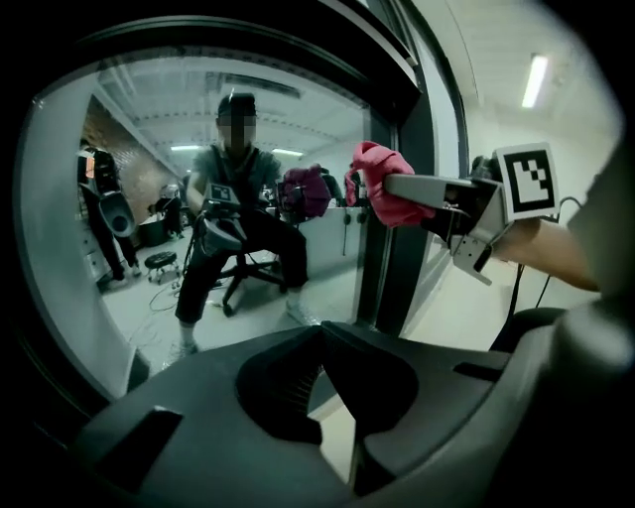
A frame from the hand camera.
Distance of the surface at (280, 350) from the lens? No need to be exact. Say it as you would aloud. sixty-four millimetres
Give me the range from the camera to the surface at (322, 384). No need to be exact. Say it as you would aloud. three hundred four millimetres
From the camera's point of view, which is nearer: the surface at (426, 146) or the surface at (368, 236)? the surface at (426, 146)
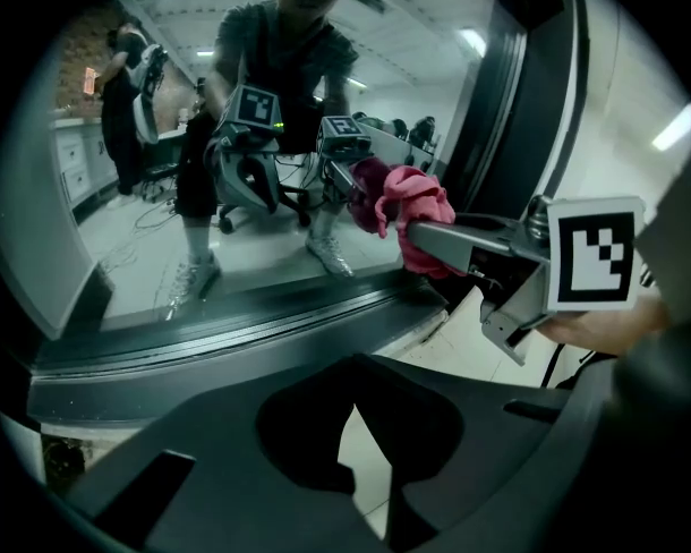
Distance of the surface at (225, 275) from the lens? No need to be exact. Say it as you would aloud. four hundred ninety-one millimetres
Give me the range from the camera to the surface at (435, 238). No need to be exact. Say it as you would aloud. one hundred thirty-seven millimetres
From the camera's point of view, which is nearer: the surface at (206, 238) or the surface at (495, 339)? the surface at (495, 339)
